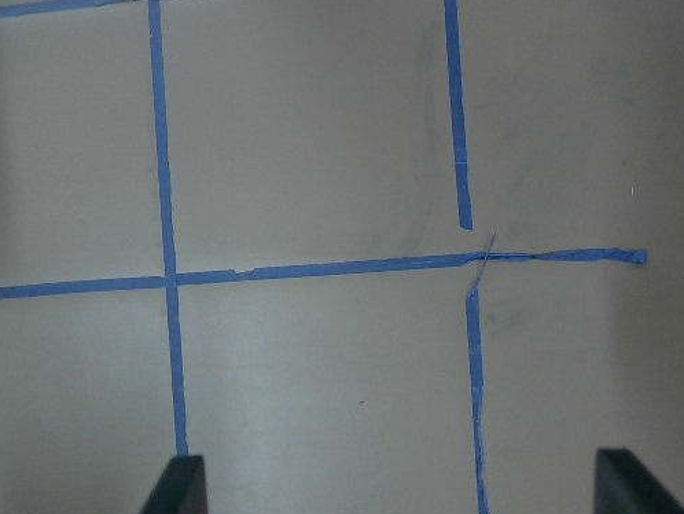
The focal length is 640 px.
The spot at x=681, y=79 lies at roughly 48.7 cm from the camera.
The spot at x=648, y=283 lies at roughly 49.6 cm from the camera.
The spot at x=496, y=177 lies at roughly 50.5 cm from the camera.
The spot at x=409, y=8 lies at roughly 50.6 cm from the camera.
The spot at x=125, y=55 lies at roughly 53.2 cm from the camera.
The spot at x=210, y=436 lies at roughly 53.7 cm from the camera.
